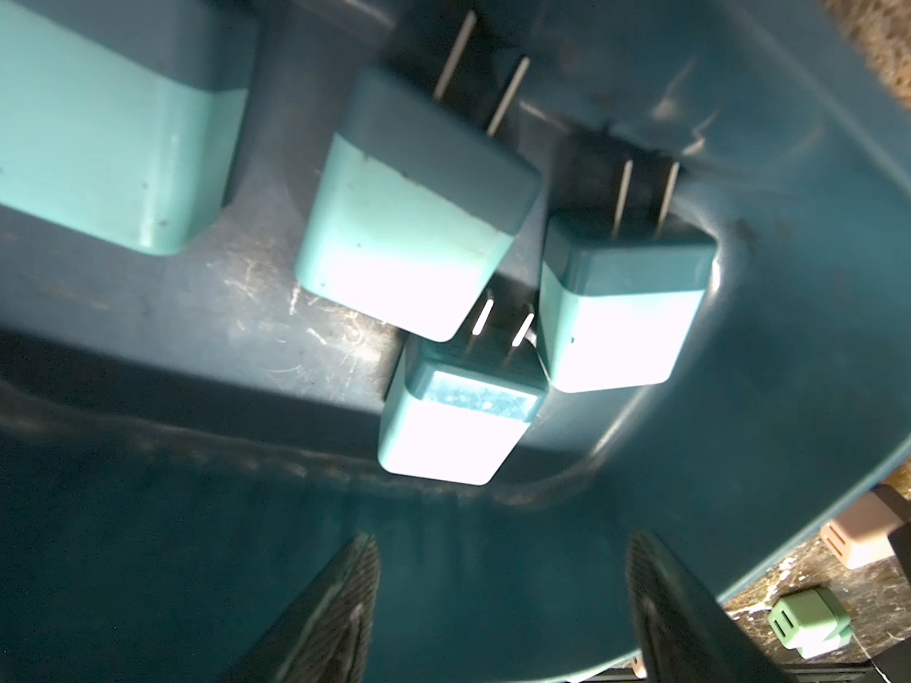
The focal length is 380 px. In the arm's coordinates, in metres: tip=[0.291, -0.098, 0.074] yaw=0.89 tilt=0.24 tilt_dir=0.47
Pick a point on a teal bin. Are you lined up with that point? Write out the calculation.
Teal bin: pixel (173, 392)
Where the gripper would land: (478, 453)
Gap right in the picture ≈ -0.089 m
Gap up in the picture ≈ 0.016 m
Picture right, in the arm's axes = (cos(yaw), sin(yaw)) = (cos(0.89), sin(0.89)) = (0.629, 0.777)
Picture up, in the arm's axes = (-sin(yaw), cos(yaw)) = (-0.777, 0.629)
Move = gap right × picture right + gap up × picture up = -0.089 × (0.629, 0.777) + 0.016 × (-0.777, 0.629) = (-0.068, -0.059) m
Goal = tip + move = (0.291, -0.098) + (-0.068, -0.059) = (0.223, -0.157) m
Distance to move = √((-0.068)² + (-0.059)²) = 0.090 m
Lined up (within 0.02 m)? 0.090 ≥ 0.02, so no
